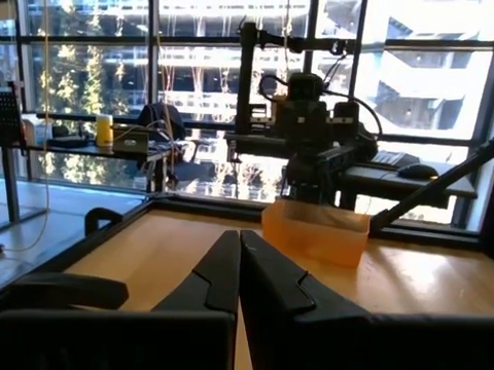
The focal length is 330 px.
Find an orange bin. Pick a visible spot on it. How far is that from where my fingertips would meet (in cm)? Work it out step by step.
Where the fingertips would meet: at (240, 246), depth: about 11.0 cm
Orange bin: at (322, 231), depth: about 57.8 cm
Ahead = object depth - fingertip depth = 57.8 - 11.0 = 46.8 cm
Right of the fingertips: about 18.6 cm
Down from the fingertips: about 5.6 cm
Straight-line distance = sqrt(ahead^2 + right^2 + down^2) = sqrt(46.8^2 + 18.6^2 + 5.6^2) = 50.7 cm
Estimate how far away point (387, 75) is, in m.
2.961
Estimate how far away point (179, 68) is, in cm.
314.4
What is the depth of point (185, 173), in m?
3.188
